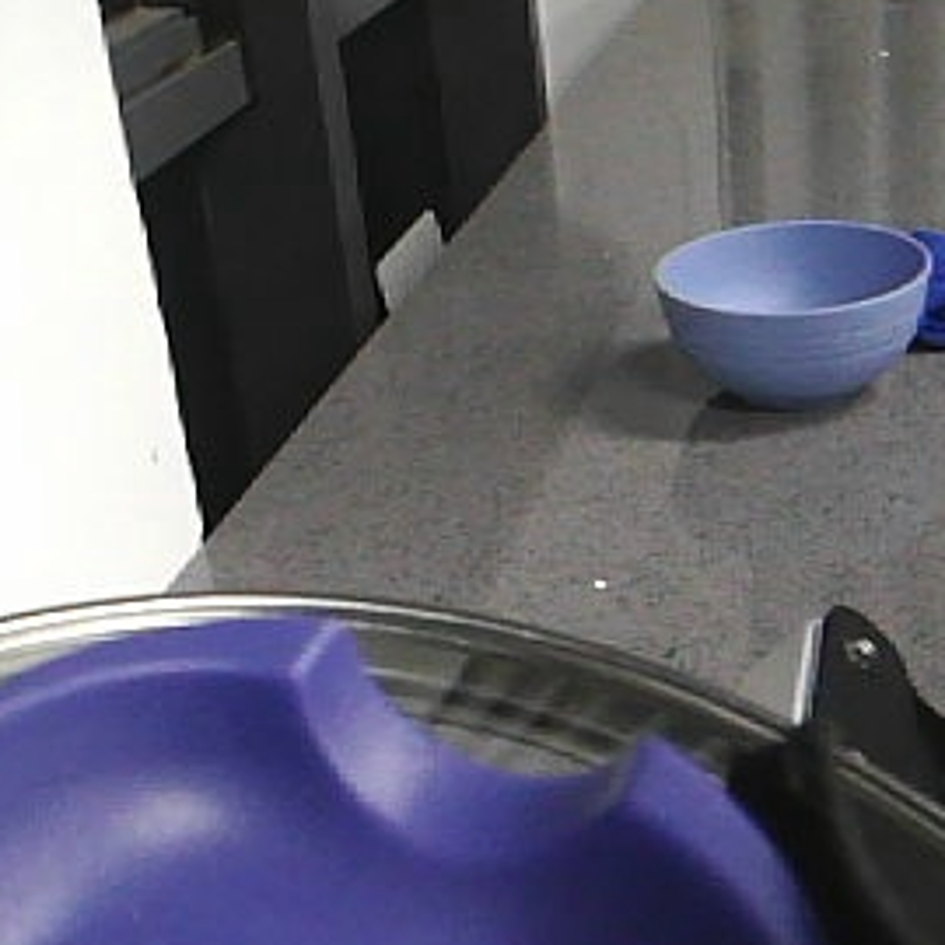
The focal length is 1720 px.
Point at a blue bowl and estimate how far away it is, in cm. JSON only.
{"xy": [841, 288], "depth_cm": 98.9}
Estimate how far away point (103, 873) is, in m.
0.093
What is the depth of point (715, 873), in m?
0.088
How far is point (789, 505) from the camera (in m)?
0.858
